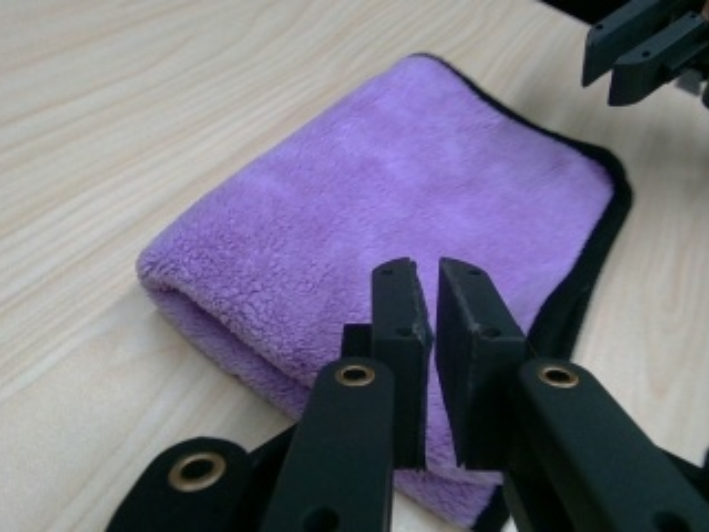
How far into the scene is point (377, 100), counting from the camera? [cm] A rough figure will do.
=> About 24 centimetres.
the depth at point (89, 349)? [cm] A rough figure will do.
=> About 17 centimetres.
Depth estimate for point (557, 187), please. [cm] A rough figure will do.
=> About 25 centimetres.
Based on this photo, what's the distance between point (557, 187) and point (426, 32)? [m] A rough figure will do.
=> About 0.18 metres.
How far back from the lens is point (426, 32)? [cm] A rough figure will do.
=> About 36 centimetres.
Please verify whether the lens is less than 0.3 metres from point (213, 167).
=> Yes.
